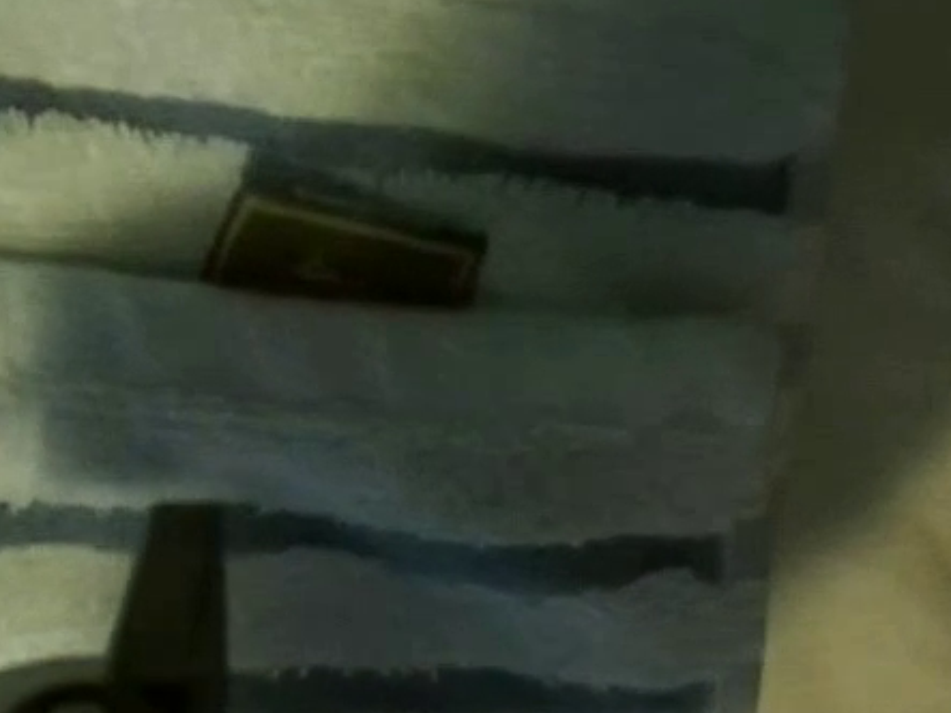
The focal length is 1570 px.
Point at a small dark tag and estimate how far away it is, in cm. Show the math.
Location: (318, 239)
Edges: (223, 221), (478, 272)
Apparent size = sqrt((478 - 223)^2 + (272 - 221)^2) = 260 px
Actual size: about 3.3 cm
Depth = focal length * actual size / apparent size = 1570 * 3.3 / 260 = 19.9 cm
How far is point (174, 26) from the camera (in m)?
0.193
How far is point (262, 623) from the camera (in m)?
0.208
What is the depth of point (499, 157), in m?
0.202
